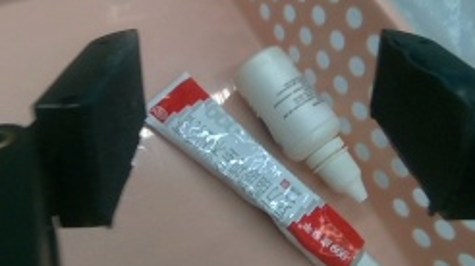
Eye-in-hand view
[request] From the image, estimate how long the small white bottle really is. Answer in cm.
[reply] about 8.2 cm
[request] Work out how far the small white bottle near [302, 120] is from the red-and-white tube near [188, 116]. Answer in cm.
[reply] about 5.3 cm
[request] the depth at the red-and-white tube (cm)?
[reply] about 19.8 cm
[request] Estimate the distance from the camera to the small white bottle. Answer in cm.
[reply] about 19.0 cm
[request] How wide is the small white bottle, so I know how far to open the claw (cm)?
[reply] about 2.8 cm
